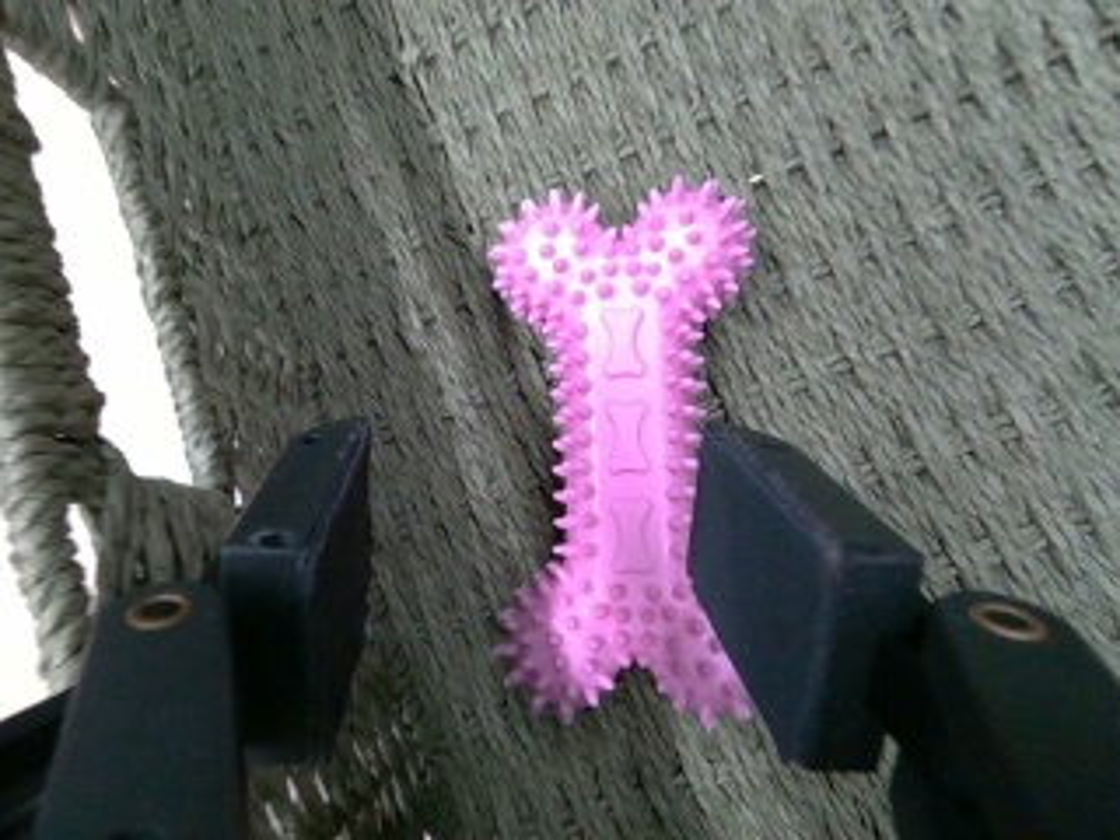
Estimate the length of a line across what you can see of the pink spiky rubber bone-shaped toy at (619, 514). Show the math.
Actual size ≈ 9.6 cm
Endpoints: (618, 669), (621, 228)
Size in the image = √((621 − 618)² + (669 − 228)²) = 441 px
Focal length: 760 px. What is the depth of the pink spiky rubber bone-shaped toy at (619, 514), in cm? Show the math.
Depth = focal length × actual size / size in the image = 760 × 9.6 / 441 = 16.5 cm
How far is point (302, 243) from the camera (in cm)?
21.3
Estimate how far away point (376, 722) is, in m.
0.17
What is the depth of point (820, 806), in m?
0.17
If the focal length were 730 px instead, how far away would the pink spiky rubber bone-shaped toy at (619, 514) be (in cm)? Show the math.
Depth = focal length × actual size / size in the image = 730 × 9.6 / 441 = 15.9 cm
